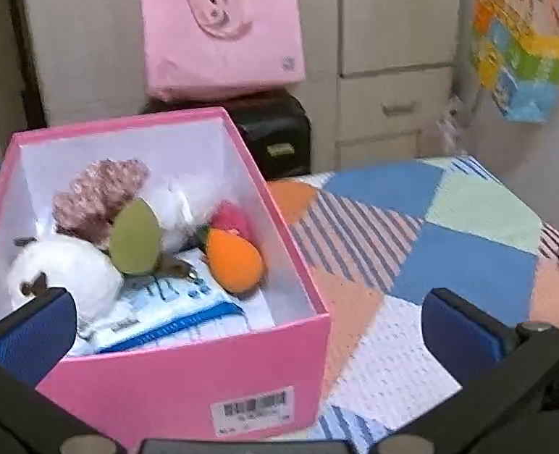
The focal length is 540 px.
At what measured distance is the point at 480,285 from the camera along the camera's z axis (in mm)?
457

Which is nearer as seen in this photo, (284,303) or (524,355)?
(524,355)

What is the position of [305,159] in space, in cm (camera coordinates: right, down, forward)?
(5.5, -13.7, 110.2)

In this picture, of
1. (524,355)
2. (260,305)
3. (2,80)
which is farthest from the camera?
(2,80)

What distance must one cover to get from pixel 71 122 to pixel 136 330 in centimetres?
89.1

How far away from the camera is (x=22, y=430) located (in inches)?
2.51

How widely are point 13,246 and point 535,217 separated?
20.21 inches

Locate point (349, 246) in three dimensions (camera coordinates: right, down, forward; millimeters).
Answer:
(66, 19, 512)

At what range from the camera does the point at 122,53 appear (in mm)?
1092

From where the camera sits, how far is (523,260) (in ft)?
1.586

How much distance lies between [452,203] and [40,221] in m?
0.431

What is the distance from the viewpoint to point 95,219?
1.324 feet

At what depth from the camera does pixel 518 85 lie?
3.128 ft

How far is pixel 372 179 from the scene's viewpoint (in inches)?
24.01

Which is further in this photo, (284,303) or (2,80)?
(2,80)

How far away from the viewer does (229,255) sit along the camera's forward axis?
418 mm

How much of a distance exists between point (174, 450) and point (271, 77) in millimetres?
1041

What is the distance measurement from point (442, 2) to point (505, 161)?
432mm

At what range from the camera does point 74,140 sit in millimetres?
475

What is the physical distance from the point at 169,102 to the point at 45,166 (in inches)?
25.58

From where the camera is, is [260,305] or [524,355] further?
[260,305]

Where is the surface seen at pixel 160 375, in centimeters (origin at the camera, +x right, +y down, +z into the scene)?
(-6.1, 7.8, 27.1)

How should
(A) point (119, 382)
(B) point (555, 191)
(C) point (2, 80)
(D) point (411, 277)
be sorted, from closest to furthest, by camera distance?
1. (A) point (119, 382)
2. (D) point (411, 277)
3. (B) point (555, 191)
4. (C) point (2, 80)
